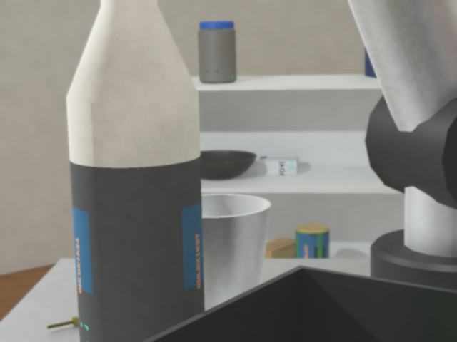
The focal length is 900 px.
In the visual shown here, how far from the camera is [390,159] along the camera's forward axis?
0.74m

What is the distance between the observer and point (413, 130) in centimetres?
70.7

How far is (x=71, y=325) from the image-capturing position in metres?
0.68

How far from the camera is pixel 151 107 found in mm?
485

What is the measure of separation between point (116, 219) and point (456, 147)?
0.30 metres

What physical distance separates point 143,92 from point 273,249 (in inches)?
59.87

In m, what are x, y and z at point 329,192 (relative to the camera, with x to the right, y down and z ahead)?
(0.207, 0.043, 1.840)

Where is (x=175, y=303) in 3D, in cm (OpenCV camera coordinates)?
(-3.0, 7.5, 51.0)

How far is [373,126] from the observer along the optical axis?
0.76 m

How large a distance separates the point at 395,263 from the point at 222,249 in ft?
0.56

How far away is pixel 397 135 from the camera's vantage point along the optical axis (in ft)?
2.38

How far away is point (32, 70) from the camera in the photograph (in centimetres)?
353.7

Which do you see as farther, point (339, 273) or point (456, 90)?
point (456, 90)

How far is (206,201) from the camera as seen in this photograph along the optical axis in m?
0.69

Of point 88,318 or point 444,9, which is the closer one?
point 88,318

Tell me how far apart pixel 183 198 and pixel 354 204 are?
5.363 ft

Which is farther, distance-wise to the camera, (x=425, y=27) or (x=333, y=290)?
(x=425, y=27)

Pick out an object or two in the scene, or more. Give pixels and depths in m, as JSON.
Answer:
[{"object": "bolt", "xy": [64, 323], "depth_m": 0.673}]
